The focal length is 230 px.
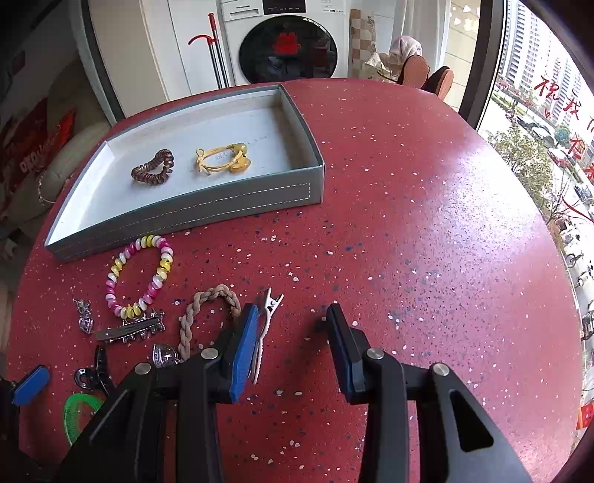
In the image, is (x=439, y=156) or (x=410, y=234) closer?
(x=410, y=234)

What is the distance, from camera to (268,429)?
3.83 inches

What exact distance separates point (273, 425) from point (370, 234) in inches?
5.49

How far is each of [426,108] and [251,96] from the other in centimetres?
29.6

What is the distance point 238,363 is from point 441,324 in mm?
125

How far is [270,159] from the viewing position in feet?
0.667

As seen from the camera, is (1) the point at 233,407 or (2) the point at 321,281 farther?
(2) the point at 321,281

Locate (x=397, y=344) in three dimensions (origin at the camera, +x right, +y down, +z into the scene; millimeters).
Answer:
(63, 54, 117)

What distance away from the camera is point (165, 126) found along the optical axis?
0.261 m

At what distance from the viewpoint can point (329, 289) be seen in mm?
139

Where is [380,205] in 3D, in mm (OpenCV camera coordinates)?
(72, -39, 172)

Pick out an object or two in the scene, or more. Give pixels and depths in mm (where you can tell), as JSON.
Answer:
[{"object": "brown spiral hair tie", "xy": [153, 172]}, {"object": "pink-yellow spiral tie", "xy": [139, 275]}, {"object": "yellow tie", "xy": [224, 158]}, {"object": "grey tray", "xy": [192, 212], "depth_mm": 155}, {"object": "red speckled round table", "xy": [408, 223], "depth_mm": 161}, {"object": "braided tan tie", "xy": [207, 316]}]

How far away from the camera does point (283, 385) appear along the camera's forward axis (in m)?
0.111

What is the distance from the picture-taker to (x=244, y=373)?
7.5 cm

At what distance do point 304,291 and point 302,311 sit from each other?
0.043 ft

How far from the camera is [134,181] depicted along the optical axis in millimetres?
212

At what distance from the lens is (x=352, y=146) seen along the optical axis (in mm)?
217

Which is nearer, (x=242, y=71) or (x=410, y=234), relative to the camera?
(x=410, y=234)
